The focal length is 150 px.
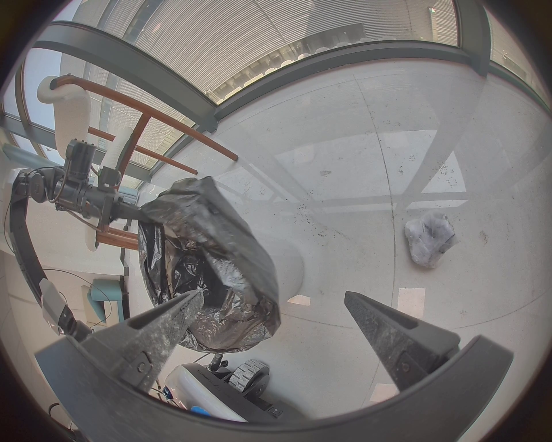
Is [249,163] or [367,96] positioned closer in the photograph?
[367,96]

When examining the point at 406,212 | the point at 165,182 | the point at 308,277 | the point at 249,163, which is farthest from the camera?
the point at 165,182

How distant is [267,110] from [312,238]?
544mm

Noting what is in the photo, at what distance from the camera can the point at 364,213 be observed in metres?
0.305

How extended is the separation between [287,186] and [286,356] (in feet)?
1.626

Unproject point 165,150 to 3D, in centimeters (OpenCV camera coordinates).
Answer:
(-96.9, -62.3, 105.8)

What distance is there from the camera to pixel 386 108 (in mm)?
289

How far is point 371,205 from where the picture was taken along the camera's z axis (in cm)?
29.8

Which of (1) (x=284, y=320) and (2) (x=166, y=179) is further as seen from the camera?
(2) (x=166, y=179)

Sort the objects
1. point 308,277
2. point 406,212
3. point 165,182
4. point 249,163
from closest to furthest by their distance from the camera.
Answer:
1. point 406,212
2. point 308,277
3. point 249,163
4. point 165,182

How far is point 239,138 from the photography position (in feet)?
1.969

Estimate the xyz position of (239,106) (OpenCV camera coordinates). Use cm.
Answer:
(-18.2, -58.5, 63.7)

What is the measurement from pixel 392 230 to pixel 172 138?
4.623ft

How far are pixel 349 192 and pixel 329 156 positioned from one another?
0.384 ft

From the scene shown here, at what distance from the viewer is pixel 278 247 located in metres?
0.413

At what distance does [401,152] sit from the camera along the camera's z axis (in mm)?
266

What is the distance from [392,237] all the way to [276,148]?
0.424 metres

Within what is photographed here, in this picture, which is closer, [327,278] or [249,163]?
[327,278]

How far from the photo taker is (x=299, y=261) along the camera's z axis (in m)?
0.373

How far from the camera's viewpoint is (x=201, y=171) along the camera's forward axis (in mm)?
719

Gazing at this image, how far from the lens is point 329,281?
1.064ft

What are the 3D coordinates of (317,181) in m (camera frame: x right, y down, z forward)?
(0.111, -0.105, 0.378)

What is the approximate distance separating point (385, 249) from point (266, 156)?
0.447m
